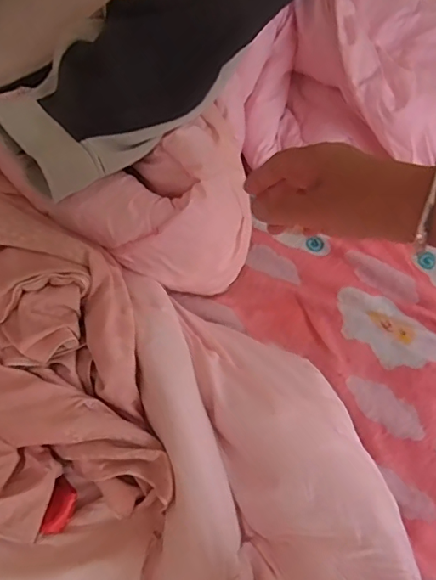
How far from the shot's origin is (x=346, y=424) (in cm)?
59.6

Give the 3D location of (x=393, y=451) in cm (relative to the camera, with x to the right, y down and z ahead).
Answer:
(22.2, 20.5, 62.3)

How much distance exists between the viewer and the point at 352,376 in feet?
2.19

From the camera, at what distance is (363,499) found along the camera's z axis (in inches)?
20.48

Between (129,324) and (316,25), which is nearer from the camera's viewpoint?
(129,324)

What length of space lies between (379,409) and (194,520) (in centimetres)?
28.5

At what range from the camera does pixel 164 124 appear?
0.60 metres

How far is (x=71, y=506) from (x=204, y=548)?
167 millimetres

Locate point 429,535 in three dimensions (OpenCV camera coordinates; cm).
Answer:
(25.1, 29.2, 57.9)

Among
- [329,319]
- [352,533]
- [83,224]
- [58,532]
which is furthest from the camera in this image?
[329,319]

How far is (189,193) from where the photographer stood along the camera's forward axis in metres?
0.59

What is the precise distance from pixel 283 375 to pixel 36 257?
13.17 inches

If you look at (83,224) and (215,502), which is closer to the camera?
(215,502)

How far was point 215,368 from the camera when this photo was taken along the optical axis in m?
0.60

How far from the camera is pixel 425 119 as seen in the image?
2.111 ft

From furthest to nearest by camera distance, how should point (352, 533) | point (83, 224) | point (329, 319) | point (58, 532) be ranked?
point (329, 319), point (83, 224), point (58, 532), point (352, 533)

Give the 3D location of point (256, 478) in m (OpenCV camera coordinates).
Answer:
(0.042, 0.209, 0.547)

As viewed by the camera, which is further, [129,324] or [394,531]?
[129,324]

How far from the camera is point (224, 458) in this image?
1.889ft

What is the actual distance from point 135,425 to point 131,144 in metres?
0.33

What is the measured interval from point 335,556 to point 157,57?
1.922ft

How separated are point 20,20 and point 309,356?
0.67 meters

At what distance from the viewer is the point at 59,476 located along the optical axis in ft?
1.91
